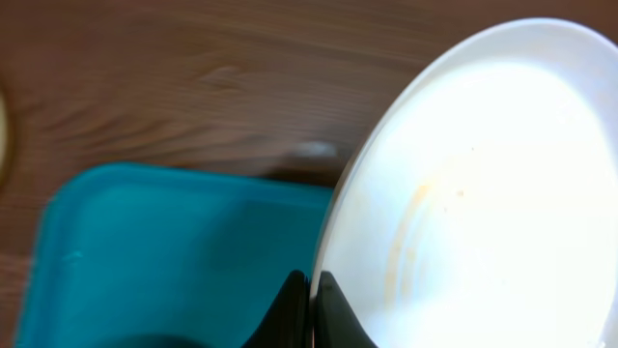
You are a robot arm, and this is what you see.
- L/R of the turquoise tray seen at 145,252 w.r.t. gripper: left
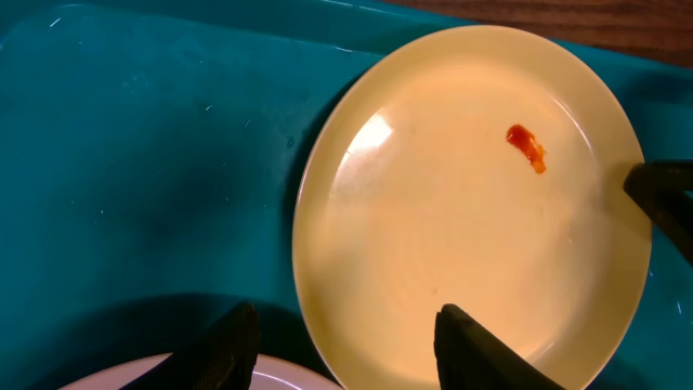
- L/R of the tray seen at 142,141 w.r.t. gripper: left
